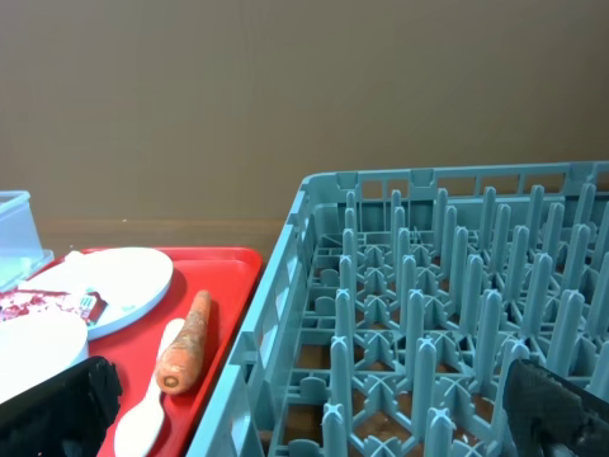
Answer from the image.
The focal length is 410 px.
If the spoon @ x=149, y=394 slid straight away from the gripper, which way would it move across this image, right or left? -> left
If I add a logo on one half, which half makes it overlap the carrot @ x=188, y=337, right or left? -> left
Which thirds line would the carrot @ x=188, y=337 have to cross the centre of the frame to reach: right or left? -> right
